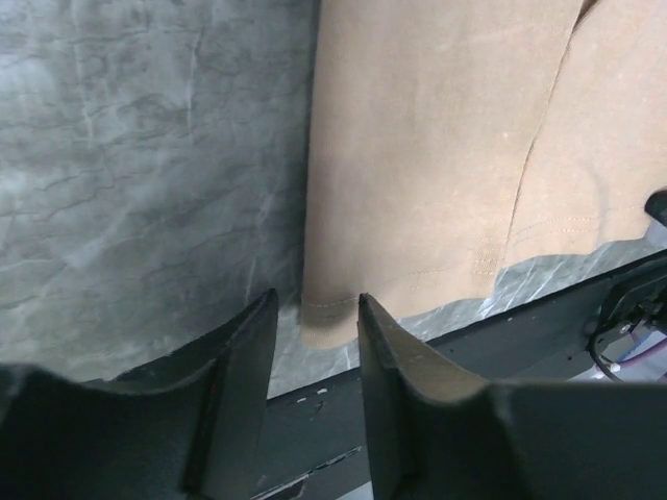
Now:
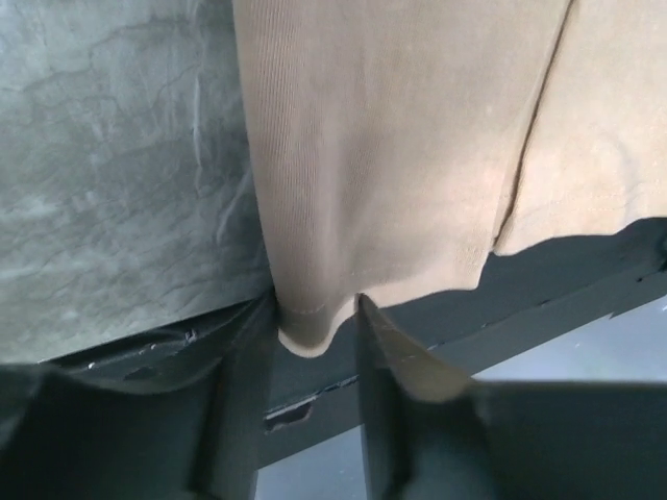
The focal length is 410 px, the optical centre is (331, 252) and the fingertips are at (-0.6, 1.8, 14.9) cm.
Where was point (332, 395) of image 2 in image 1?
[323, 473]
